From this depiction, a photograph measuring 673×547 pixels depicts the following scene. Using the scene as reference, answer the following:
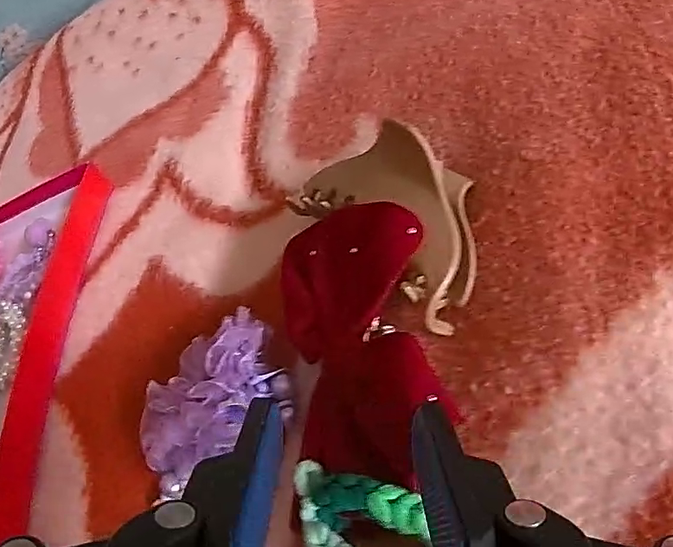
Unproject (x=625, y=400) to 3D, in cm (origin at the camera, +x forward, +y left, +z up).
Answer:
(14.1, -8.8, -3.8)

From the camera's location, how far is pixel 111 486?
236 mm

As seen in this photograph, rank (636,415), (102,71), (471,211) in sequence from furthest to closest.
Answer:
(102,71), (471,211), (636,415)

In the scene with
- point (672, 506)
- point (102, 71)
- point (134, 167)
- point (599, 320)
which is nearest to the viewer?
point (672, 506)

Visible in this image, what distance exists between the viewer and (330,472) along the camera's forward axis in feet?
0.548

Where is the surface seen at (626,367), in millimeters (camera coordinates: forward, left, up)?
(146, -90, -29)

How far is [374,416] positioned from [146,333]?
0.165 metres

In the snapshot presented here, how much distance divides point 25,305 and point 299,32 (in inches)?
10.42

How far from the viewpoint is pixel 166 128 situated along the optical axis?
0.367m

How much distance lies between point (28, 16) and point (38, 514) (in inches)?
19.51

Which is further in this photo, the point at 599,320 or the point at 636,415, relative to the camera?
the point at 599,320

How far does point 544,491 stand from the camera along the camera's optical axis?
0.140 meters

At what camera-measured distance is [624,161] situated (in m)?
0.185

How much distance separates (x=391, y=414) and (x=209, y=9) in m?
0.364

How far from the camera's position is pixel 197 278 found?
0.961 ft

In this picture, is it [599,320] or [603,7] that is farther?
[603,7]

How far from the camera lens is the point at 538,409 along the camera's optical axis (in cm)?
15.5

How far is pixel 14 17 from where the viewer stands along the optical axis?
456 mm

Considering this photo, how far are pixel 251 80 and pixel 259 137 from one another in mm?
56

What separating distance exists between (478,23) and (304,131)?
122 mm

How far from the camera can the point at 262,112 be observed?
1.115 feet

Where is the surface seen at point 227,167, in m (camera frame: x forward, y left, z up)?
(0.331, 0.070, 0.068)

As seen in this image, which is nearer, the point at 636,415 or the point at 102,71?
the point at 636,415
